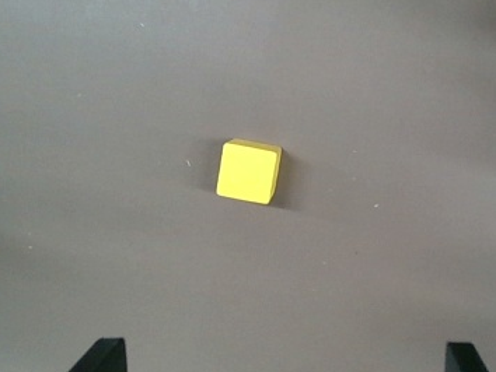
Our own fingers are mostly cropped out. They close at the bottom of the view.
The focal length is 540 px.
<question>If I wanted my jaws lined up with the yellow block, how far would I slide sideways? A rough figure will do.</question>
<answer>Left: 6 cm.</answer>
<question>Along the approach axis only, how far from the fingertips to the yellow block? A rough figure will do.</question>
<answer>Roughly 34 cm.</answer>
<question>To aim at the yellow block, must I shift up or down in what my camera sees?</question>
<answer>Up.</answer>
